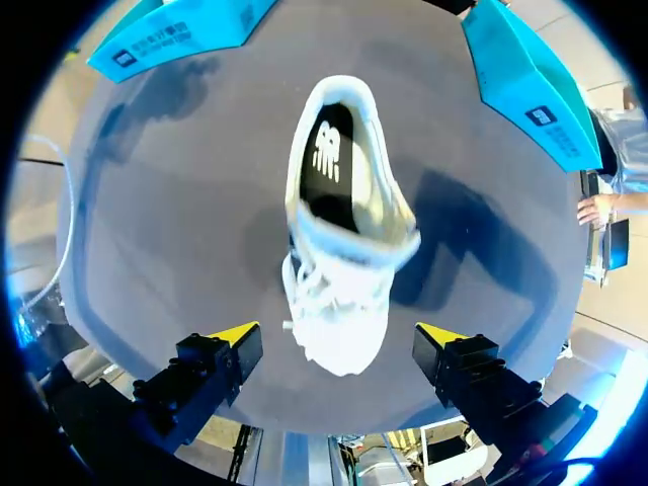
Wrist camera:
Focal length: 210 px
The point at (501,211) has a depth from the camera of 26.5 centimetres.
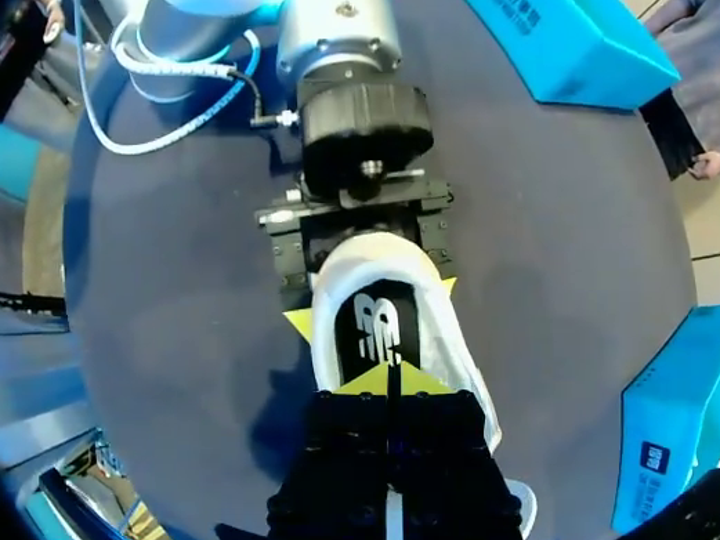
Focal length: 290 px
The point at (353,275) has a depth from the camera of 12.6 centimetres.
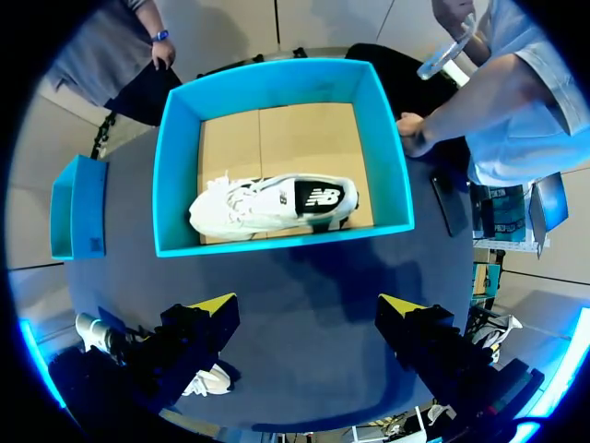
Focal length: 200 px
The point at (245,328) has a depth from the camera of 36.1 centimetres.
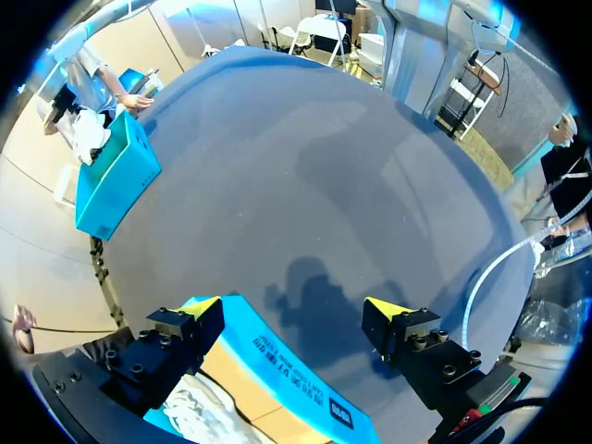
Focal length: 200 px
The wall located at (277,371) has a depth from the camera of 19.2 centimetres.
